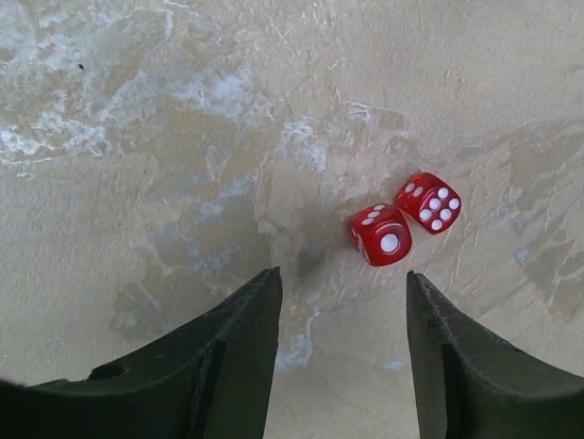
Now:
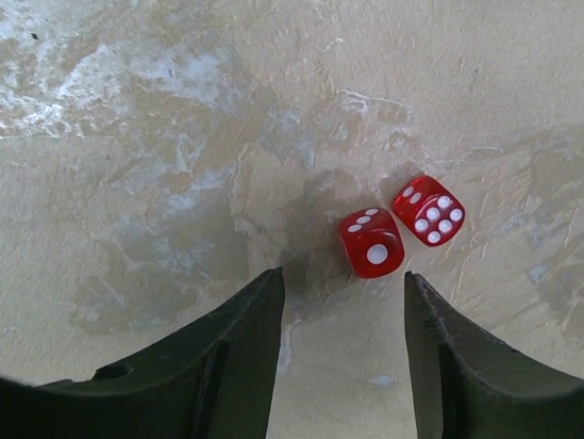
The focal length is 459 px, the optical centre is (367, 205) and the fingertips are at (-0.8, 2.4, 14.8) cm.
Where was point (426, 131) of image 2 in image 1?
[420, 134]
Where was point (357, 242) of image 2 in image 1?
[370, 234]
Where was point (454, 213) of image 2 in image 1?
[452, 202]
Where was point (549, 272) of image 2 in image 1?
[533, 254]
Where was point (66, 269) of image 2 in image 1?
[107, 277]
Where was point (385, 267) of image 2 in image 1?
[395, 256]
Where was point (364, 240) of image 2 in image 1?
[376, 231]
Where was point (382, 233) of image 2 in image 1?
[391, 225]
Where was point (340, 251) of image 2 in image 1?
[353, 245]
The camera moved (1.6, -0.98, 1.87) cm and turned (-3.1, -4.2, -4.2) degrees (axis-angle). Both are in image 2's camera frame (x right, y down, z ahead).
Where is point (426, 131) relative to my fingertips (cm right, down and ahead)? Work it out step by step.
In image 1: (420, 134)
Lens distortion: small
With the camera's turn undone = (420, 134) rotated by (3.1, 4.2, 4.2) degrees = (461, 113)
Parallax in x = 461 − 426 = 35 px
Pixels from centre = 461 − 367 = 94 px
Depth = (focal length × move right − pixels from centre × move ahead) / parallax = (459 × 1.6 − 94 × 1.87) / 35 = (734.4 − 175.78) / 35 = 558.62 / 35 = 16.0 cm
Right of the camera = (x − centre x) × depth / focal length = (426 − 367) × 16.0 / 459 = 2.1 cm
Down from the camera = (y − centre y) × depth / focal length = (131 − 205) × 16.0 / 459 = -2.6 cm
Offset = (right, down, depth) − fingertips = (2.1, -2.6, 16.0) − (-0.8, 2.4, 14.8) = (2.9, -5.0, 1.2) cm
Would the fingertips close on that exact spot? no
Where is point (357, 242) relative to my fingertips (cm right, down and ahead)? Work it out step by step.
In image 1: (370, 234)
Lens distortion: small
With the camera's turn undone = (370, 234) rotated by (3.1, 4.2, 4.2) degrees = (402, 211)
Parallax in x = 402 − 357 = 45 px
Pixels from centre = 402 − 367 = 35 px
Depth = (focal length × move right − pixels from centre × move ahead) / parallax = (459 × 1.6 − 35 × 1.87) / 45 = (734.4 − 65.45) / 45 = 668.95 / 45 = 14.9 cm
Right of the camera = (x − centre x) × depth / focal length = (357 − 367) × 14.9 / 459 = -0.3 cm
Down from the camera = (y − centre y) × depth / focal length = (242 − 205) × 14.9 / 459 = 1.2 cm
Offset = (right, down, depth) − fingertips = (-0.3, 1.2, 14.9) − (-0.8, 2.4, 14.8) = (0.5, -1.2, 0.1) cm
Would the fingertips close on that exact spot? maybe
